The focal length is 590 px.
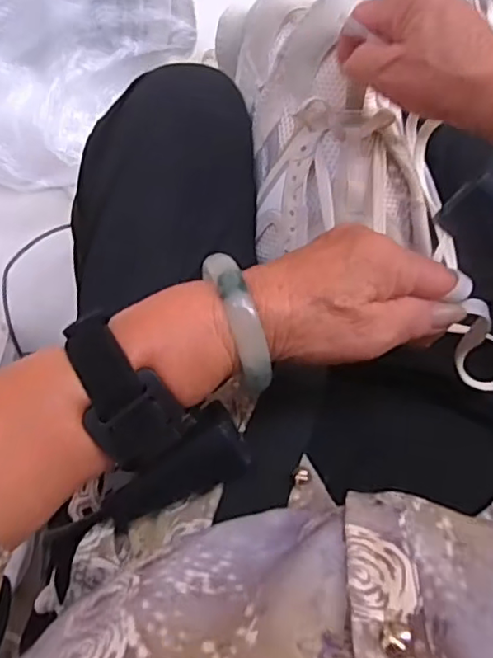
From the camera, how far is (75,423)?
0.787 feet

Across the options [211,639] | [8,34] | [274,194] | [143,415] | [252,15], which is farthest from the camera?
[8,34]

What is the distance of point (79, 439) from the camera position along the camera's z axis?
24.2 centimetres

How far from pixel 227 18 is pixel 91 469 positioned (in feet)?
1.239

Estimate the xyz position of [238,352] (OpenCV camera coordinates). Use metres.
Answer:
(-0.004, 0.009, 0.260)

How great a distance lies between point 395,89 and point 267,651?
0.820 feet

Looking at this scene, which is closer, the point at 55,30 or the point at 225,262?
the point at 225,262

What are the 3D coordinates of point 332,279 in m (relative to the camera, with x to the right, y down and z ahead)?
(0.037, -0.023, 0.261)

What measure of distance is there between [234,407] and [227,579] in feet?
0.385

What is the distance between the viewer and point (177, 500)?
306 millimetres

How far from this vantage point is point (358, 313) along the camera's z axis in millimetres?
263

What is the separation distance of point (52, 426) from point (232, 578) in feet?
0.282

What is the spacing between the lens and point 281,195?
1.277ft

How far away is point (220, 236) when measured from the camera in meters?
0.369

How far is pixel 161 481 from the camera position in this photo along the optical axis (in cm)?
29.8

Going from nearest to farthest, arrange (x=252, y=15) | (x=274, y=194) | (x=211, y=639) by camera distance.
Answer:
(x=211, y=639) → (x=274, y=194) → (x=252, y=15)

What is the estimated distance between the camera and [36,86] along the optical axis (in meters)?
0.685

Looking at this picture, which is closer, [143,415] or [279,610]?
[279,610]

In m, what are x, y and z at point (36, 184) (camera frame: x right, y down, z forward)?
(-0.268, -0.184, 0.709)

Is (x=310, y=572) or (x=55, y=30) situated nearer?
(x=310, y=572)

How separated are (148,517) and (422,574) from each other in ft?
0.487

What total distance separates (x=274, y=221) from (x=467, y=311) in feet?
0.472

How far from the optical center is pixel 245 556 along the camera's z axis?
0.234 metres
